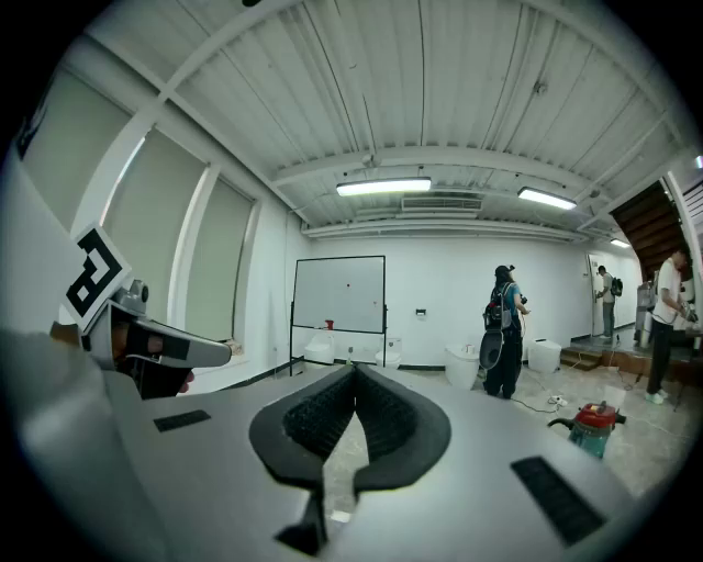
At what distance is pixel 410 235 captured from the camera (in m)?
3.08

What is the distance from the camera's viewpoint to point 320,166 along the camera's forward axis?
1.82 m

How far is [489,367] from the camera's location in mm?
1489

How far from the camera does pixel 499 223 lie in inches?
91.02

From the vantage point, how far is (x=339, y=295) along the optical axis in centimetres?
203.1

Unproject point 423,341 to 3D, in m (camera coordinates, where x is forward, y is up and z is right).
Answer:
(2.789, -1.086, 1.202)

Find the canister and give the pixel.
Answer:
(593,425)

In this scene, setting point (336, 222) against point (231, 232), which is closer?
point (231, 232)

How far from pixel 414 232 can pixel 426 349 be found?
2.23 m

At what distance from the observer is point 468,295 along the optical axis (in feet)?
8.90

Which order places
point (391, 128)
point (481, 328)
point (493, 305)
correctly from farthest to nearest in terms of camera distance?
point (481, 328) > point (493, 305) > point (391, 128)

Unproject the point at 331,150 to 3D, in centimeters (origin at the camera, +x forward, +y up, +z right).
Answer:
(176.8, 165.4, -32.2)

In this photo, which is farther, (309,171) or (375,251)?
(375,251)

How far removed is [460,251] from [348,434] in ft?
10.93

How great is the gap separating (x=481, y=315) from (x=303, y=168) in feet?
12.22

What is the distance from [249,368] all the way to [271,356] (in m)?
0.45

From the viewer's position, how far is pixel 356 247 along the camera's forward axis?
133.33 inches

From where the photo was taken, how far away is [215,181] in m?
1.54
